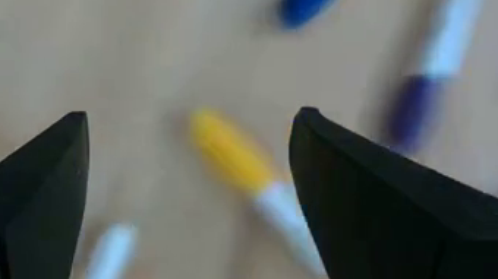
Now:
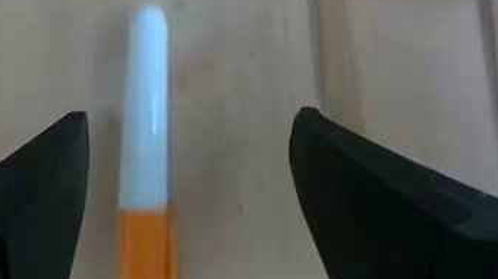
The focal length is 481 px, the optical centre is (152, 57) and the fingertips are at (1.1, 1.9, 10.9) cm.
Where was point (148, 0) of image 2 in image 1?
[124, 217]
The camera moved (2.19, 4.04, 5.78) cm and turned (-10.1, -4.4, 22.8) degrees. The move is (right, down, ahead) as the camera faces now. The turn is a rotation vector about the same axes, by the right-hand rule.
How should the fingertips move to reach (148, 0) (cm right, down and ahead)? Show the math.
Same point in image 1: (124, 217)
Lens distortion: small
With the camera's turn undone = (124, 217) rotated by (10.1, 4.4, -22.8) degrees = (206, 121)
Shift in y = 121 − 0 = 121 px
Pixels from centre = 121 − 57 = 64 px
Depth = (focal length × move down − pixels from centre × move ahead) ÷ shift = (481 × 4.04 − 64 × 5.78) ÷ 121 = (1943.24 − 369.92) ÷ 121 = 1573.32 ÷ 121 = 13.0 cm
Right of the camera = (x − centre x) × depth ÷ focal length = (148 − 152) × 13.0 ÷ 481 = -0.1 cm
Down from the camera = (y − centre y) × depth ÷ focal length = (0 − 57) × 13.0 ÷ 481 = -1.5 cm
Offset = (right, down, depth) − fingertips = (-0.1, -1.5, 13.0) − (1.1, 1.9, 10.9) = (-1.2, -3.4, 2.1) cm
Would the fingertips close on that exact spot? no
